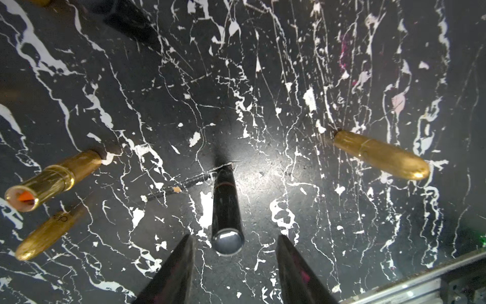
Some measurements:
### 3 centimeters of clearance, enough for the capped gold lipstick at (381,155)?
Yes.

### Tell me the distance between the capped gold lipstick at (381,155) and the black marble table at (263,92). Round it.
~10 centimeters

